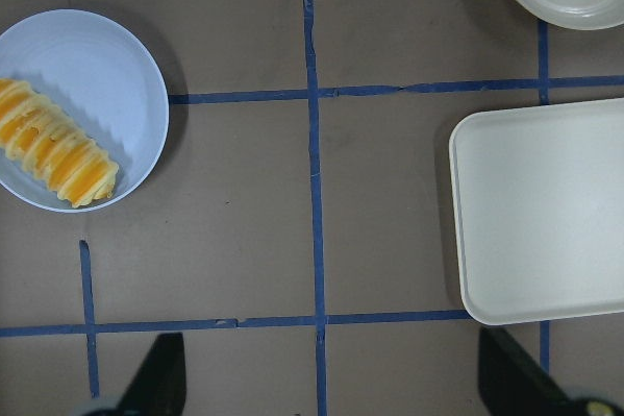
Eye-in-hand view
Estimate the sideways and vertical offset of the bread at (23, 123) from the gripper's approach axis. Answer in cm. 26.9 cm left, 6.4 cm up
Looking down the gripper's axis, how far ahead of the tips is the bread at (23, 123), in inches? 12.1 in
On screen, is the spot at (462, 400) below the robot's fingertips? yes
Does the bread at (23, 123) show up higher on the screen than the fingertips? yes
